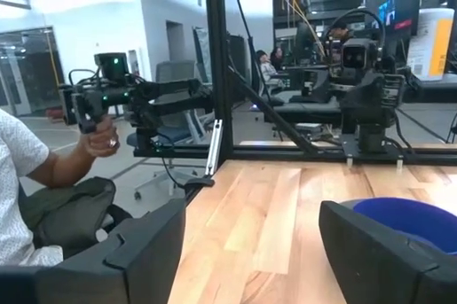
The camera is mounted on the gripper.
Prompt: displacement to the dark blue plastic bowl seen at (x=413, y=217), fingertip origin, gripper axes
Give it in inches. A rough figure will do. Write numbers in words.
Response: Right by nine inches; down by five inches; forward by nine inches

